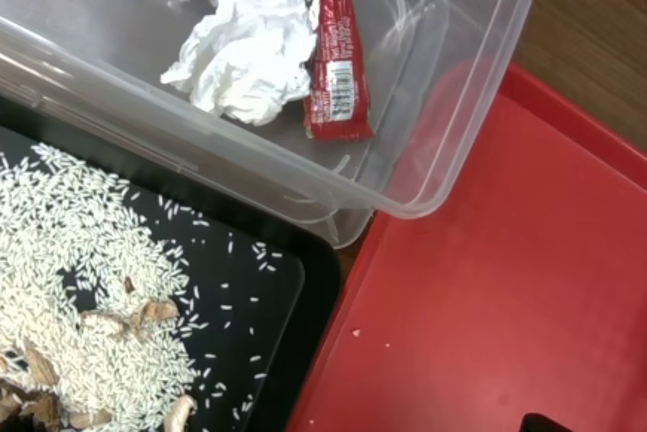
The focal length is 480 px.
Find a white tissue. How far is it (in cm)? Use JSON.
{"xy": [240, 72], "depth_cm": 26.1}
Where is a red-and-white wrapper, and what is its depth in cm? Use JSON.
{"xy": [338, 102], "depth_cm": 28.0}
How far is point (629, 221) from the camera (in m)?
0.367
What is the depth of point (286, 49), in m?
0.260
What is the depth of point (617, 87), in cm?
36.5
